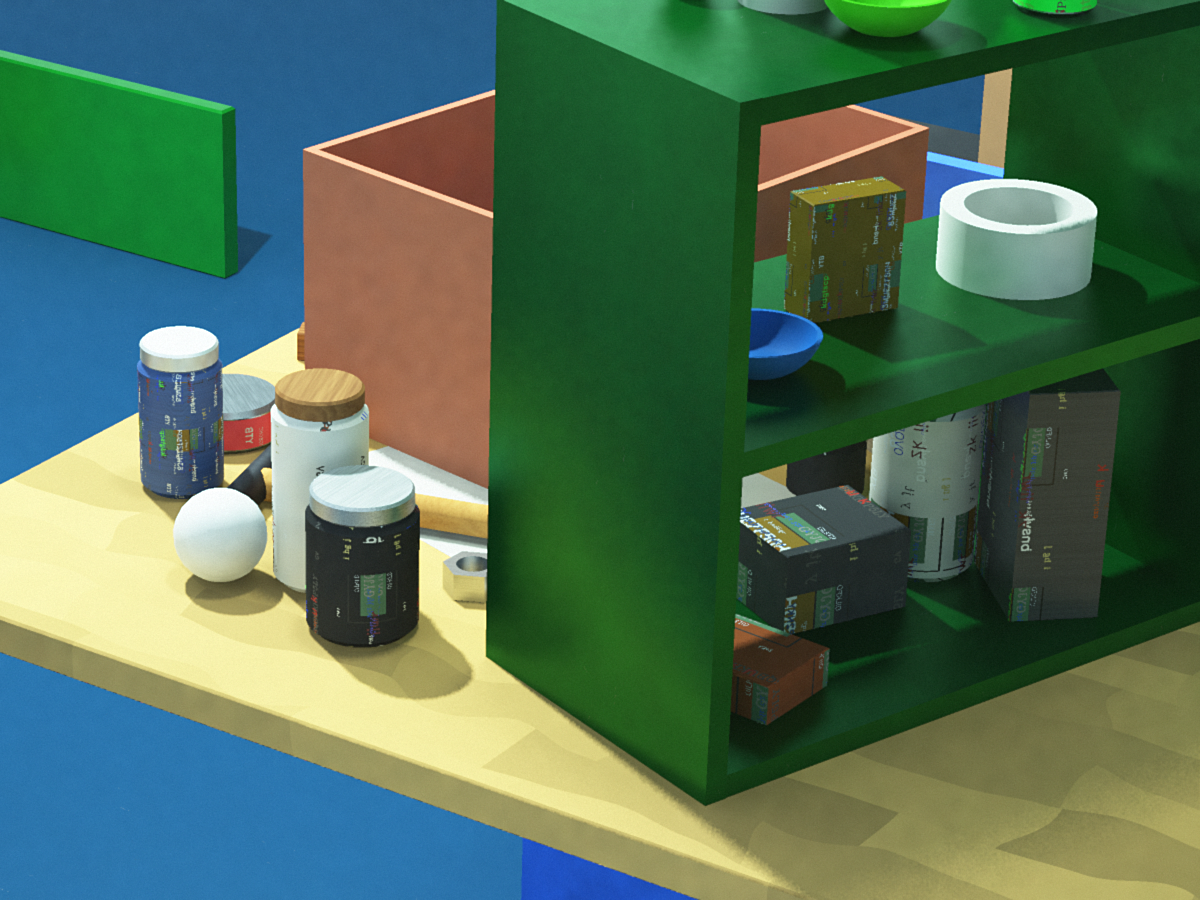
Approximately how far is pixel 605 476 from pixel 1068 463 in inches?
13.91

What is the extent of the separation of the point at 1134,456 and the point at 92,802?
5.821 feet

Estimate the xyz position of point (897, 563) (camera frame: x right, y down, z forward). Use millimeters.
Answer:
(207, 79, 2313)

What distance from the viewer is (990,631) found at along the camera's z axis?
230.3 cm

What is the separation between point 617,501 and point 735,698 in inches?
6.60

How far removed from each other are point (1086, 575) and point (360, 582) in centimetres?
50.4

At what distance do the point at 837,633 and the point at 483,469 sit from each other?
35.9cm

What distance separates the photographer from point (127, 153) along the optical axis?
5.307 m

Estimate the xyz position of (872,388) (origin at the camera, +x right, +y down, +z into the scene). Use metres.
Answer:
(0.173, -0.039, 2.114)

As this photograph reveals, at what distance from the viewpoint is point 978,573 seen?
2.384m

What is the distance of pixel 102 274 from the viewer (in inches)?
208.51

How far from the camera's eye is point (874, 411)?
6.827 ft

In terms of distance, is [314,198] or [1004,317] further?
[314,198]

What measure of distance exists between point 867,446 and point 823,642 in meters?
0.362

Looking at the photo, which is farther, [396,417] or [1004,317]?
[396,417]

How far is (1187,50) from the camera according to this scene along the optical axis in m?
2.254

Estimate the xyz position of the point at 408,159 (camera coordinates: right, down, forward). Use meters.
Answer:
(-0.152, -0.231, 2.638)

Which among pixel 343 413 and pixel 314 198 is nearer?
pixel 343 413

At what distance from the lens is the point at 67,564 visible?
94.17 inches

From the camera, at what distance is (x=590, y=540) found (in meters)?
2.146

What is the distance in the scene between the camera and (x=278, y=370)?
2721 mm
